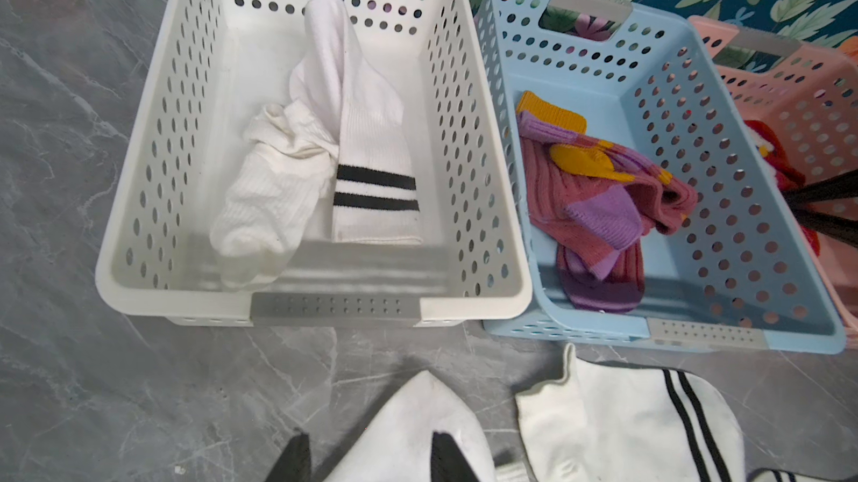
Question: how far should the hand go to the side and up or down to be in front of the white basket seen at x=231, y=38
No need to be exact.
Answer: 131 mm left, then 98 mm up

Question: State the lateral offset of the white sock seen at x=618, y=430 with respect to the gripper tips. No need to be exact.
Answer: 173 mm right

Question: Measured only along the gripper's pointing direction, how far away from the fingertips is the white basket? No need to be exact.
Answer: 308 mm

Question: Along the gripper's pointing direction, would the white sock seen at x=618, y=430 lie beyond a 50 mm advance? Write 1 for yes and 0 for no.
Answer: 1

